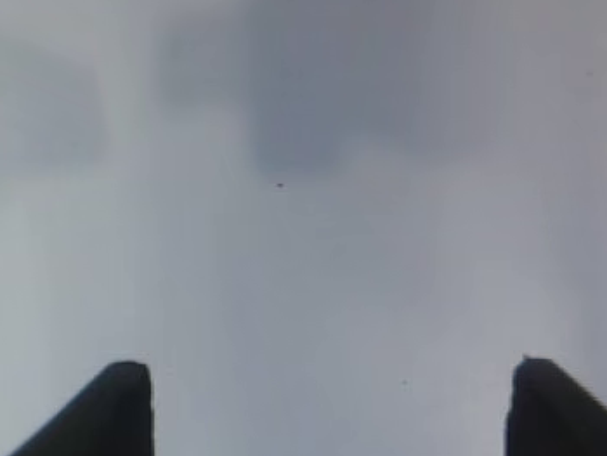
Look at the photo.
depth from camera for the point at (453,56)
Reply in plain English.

It's about 24.6 cm away.

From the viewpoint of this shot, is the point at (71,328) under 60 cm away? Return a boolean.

True

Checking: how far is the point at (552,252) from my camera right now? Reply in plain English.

26.0 cm from the camera.

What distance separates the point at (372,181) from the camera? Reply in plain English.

I'd estimate 24.6 cm.

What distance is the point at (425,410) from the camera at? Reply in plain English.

Approximately 25.8 cm.

